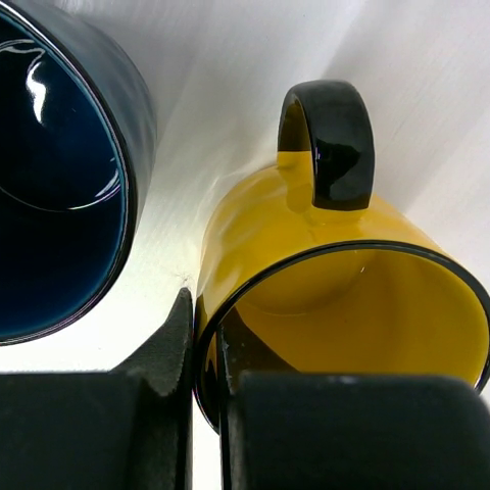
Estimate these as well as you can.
Measured along the approach axis, the fingertips are short of the blue mug near (23, 130) by 2.5 in.
Counting only the direction the gripper points, the yellow mug near (337, 283) is ahead of the jaw tips by 1.0 in.
Horizontally, the blue mug near (23, 130) is offset from the gripper to the left.
The yellow mug near (337, 283) lies to the gripper's right.
